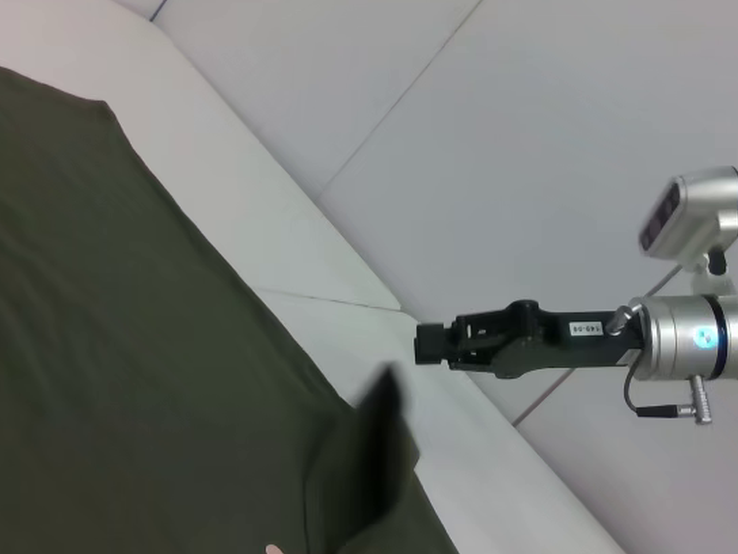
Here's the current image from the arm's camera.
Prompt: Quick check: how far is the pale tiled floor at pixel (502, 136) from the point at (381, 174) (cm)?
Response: 15.6

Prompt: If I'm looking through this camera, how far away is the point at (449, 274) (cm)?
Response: 95.9

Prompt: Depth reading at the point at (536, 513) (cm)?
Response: 74.9

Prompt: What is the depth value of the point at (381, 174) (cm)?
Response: 100.9

